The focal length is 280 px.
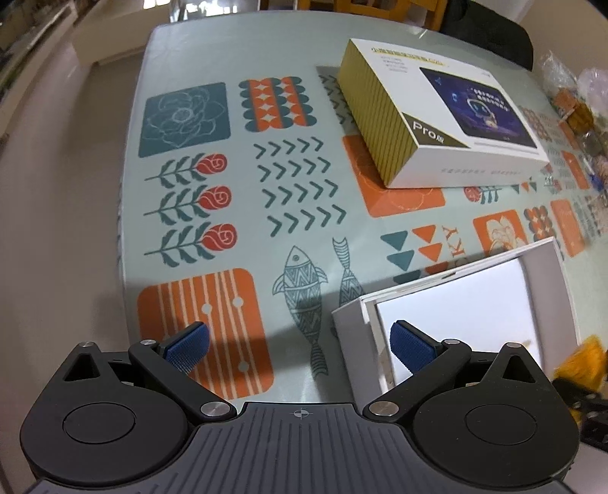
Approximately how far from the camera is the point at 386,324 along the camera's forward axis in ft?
0.726

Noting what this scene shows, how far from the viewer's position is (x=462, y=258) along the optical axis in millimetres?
264

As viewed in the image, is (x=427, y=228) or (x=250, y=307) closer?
(x=250, y=307)

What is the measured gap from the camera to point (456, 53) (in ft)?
1.407

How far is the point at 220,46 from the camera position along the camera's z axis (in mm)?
317

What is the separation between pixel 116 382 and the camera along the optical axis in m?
0.061

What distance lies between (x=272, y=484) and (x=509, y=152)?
0.342 m

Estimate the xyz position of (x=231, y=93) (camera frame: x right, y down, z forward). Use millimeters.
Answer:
(-82, -195, 285)

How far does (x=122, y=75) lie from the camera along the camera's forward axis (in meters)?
1.215

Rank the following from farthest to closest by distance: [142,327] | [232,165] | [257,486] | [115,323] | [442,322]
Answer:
[115,323] > [232,165] > [442,322] > [142,327] > [257,486]

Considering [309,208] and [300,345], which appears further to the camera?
[309,208]

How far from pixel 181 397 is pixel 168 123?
0.295m

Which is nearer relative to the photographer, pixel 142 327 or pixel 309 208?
pixel 142 327

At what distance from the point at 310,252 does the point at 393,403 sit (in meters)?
0.184

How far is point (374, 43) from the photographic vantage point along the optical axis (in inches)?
10.02

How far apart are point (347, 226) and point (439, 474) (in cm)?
22.8

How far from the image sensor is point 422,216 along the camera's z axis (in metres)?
0.270

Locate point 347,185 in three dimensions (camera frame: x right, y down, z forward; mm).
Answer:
(44, -72, 266)

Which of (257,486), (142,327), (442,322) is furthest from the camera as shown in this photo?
(442,322)

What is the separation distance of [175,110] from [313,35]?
264 mm

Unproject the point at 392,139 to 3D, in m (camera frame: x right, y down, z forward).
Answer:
(0.084, -0.111, 0.235)

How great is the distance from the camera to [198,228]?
0.231 m

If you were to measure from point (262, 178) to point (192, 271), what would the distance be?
106 mm
